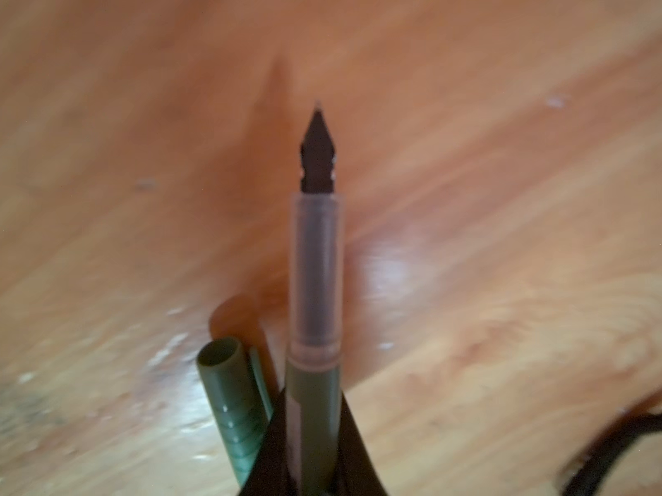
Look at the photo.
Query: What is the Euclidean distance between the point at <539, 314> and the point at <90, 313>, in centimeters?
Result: 14.0 centimeters
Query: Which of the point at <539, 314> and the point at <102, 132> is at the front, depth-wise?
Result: the point at <102, 132>
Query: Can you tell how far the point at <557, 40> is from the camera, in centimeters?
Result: 7.0 centimeters
